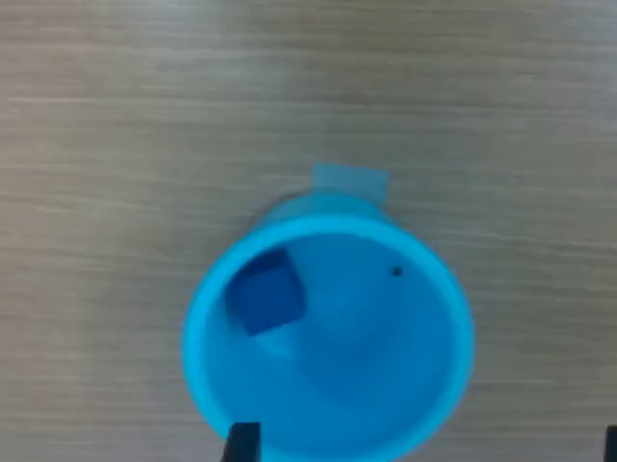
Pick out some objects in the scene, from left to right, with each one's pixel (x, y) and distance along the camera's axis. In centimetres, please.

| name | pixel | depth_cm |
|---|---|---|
| dark blue cube | [268, 294] | 24.4 |
| blue plastic cup | [380, 357] | 26.1 |

